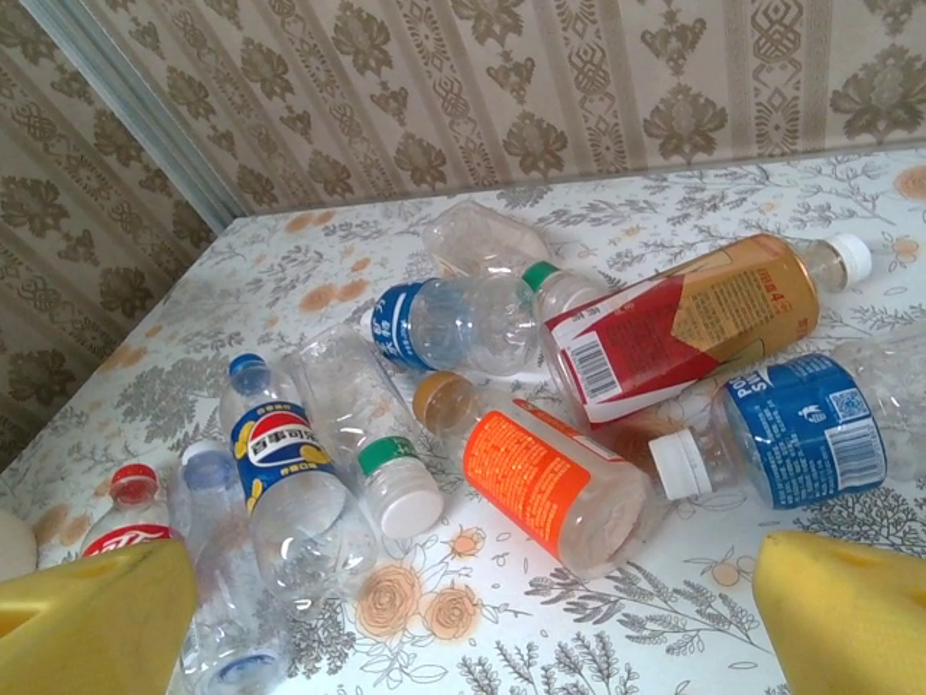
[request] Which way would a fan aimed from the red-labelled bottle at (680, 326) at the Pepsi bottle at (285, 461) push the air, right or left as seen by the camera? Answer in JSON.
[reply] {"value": "left"}
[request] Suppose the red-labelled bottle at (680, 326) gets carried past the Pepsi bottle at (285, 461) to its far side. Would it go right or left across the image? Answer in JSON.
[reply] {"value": "left"}
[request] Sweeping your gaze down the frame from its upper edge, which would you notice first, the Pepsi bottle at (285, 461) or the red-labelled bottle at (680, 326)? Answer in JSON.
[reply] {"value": "the red-labelled bottle"}
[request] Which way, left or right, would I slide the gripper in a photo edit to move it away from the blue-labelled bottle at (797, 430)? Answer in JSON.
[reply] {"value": "left"}
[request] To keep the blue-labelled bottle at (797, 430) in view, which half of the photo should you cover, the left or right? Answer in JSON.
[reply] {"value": "left"}
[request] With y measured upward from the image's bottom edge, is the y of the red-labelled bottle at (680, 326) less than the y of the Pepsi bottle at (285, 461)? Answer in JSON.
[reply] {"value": "no"}
